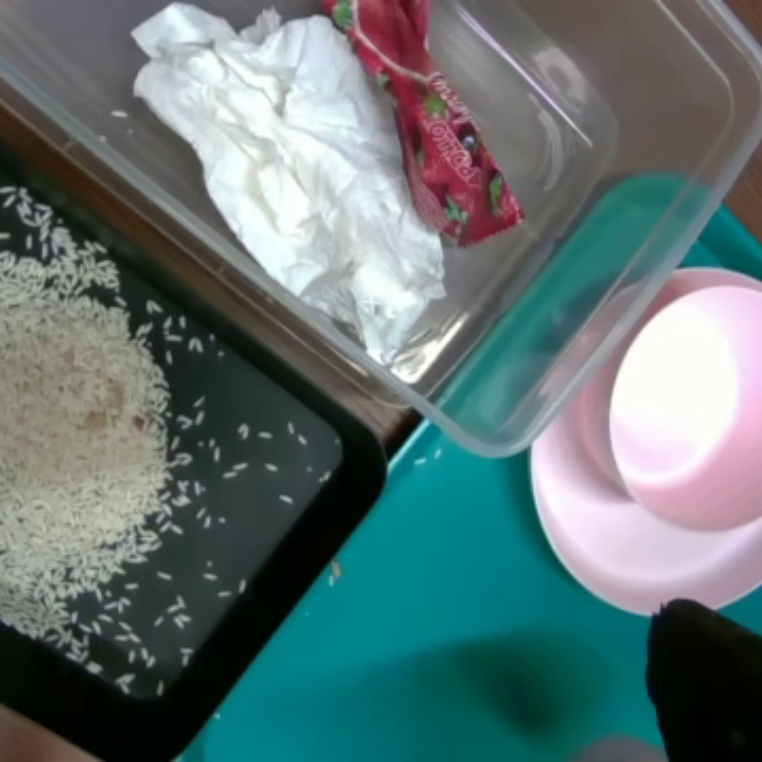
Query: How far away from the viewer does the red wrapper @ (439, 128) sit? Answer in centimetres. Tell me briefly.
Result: 28.1 cm.
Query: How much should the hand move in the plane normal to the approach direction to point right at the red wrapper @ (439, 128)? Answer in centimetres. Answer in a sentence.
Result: Go 4.7 cm right and 4.2 cm up.
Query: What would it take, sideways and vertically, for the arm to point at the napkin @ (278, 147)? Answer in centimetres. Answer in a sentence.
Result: Shift it 1.9 cm left and 3.4 cm up.
